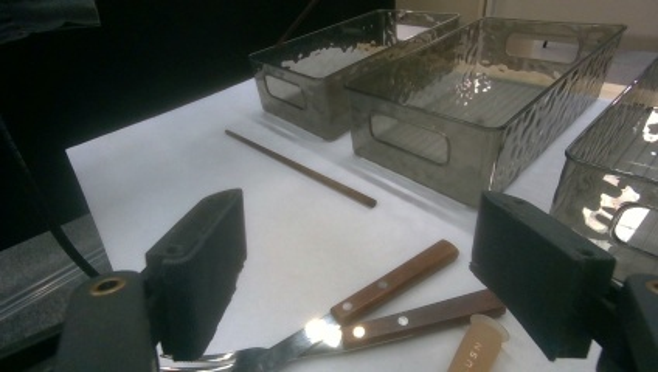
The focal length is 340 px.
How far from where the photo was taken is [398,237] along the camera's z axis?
26.4cm

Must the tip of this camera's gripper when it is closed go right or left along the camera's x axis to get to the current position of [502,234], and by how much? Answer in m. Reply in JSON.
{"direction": "right", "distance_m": 0.036}

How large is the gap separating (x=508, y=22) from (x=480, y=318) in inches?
15.23

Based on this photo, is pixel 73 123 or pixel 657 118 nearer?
pixel 657 118

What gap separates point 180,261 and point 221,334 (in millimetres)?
183

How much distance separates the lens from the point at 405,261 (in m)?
0.245

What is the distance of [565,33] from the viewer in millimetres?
379

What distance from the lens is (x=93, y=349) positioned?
0.047 m

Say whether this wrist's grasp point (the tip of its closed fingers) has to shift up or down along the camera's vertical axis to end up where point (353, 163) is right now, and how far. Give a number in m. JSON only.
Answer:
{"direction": "up", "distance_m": 0.030}

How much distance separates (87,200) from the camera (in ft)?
1.202

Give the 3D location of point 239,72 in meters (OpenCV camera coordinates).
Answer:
(-0.353, -0.455, 1.340)

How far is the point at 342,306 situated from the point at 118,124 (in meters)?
1.307

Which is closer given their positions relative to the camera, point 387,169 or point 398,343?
point 398,343

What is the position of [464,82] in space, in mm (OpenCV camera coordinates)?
(186, -141, 459)

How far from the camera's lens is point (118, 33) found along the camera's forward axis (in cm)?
108.6

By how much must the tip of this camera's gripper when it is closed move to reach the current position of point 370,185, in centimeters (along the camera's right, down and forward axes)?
(3.0, -0.7, 20.7)

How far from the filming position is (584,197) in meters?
0.194

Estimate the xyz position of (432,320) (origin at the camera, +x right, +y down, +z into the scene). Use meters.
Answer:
(0.061, 0.079, 0.197)

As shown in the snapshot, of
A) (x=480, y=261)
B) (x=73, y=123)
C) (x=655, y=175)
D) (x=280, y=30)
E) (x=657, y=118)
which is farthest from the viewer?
(x=280, y=30)

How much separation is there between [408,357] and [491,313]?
0.055 m

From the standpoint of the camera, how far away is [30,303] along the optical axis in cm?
114.4

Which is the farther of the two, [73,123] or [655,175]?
[73,123]

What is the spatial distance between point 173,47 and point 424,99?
42.55 inches

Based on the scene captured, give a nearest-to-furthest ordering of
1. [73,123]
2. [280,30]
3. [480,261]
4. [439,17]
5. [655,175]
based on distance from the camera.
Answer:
[480,261]
[655,175]
[439,17]
[73,123]
[280,30]

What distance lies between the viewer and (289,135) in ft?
1.370

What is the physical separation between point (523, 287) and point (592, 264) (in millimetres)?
19

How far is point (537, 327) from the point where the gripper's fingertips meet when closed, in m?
0.059
